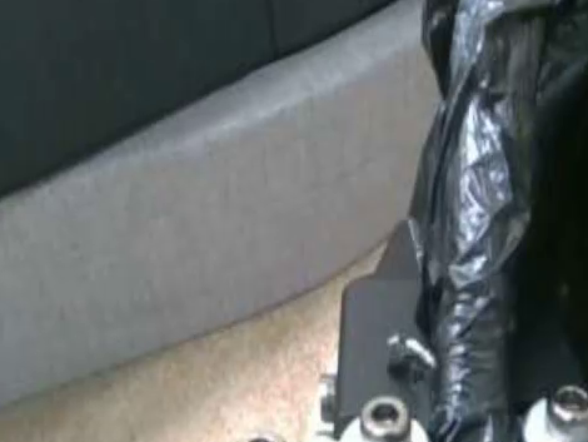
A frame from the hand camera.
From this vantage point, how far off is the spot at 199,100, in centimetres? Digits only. 51.3
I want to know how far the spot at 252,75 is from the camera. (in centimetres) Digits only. 52.6
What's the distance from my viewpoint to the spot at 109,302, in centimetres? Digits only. 55.0
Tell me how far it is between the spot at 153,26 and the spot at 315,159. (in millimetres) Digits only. 165
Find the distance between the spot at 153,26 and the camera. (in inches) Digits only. 18.3
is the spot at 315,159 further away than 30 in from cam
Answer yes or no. No
